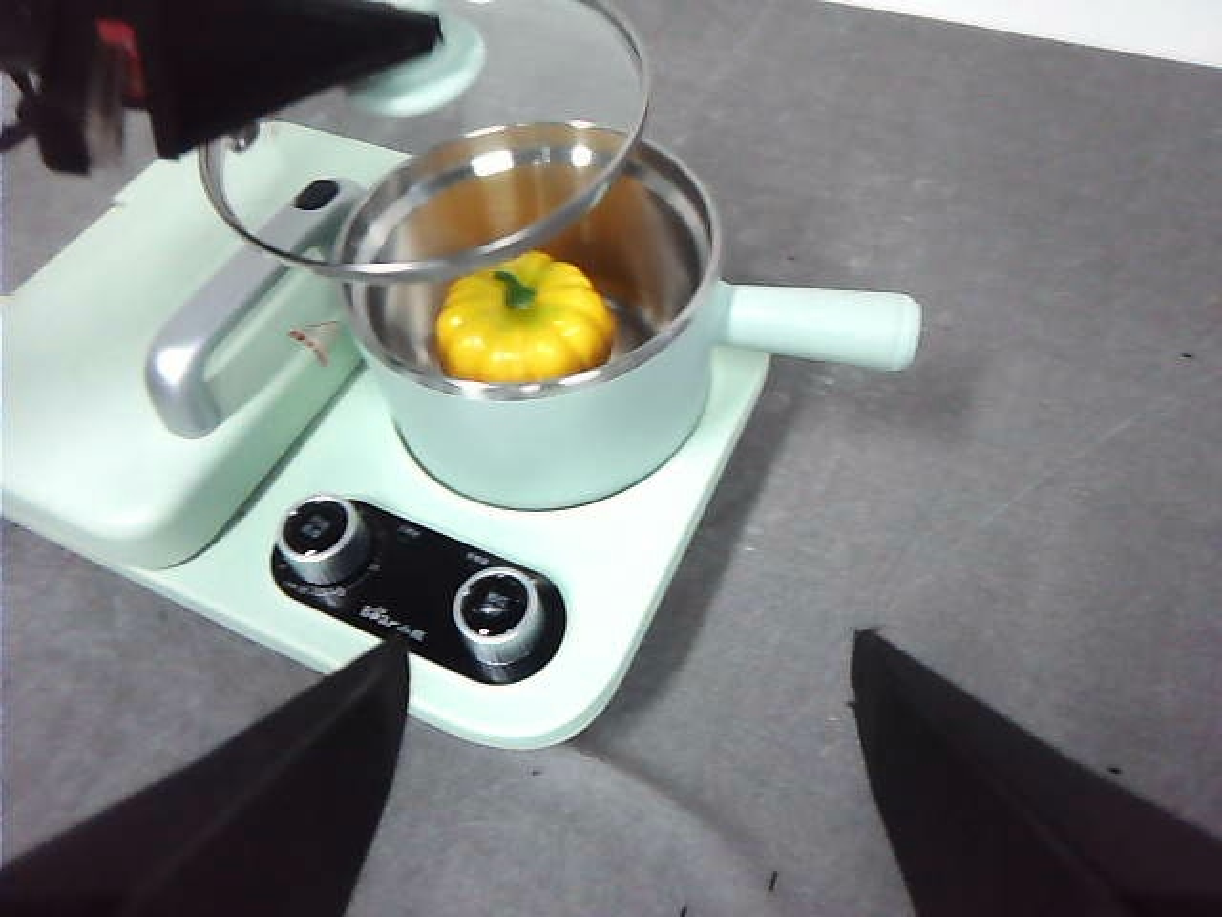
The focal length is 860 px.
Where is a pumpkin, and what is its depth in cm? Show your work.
Location: (526, 321)
Edge pixels: (440, 355), (601, 295)
Size in the image = √((601 - 440)² + (355 - 295)²) = 172 px
True size ≈ 7.6 cm
Depth = focal length · true size / size in the image = 860 · 7.6 / 172 = 38.0 cm
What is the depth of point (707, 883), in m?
0.340
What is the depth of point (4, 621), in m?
0.421
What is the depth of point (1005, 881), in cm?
8.0
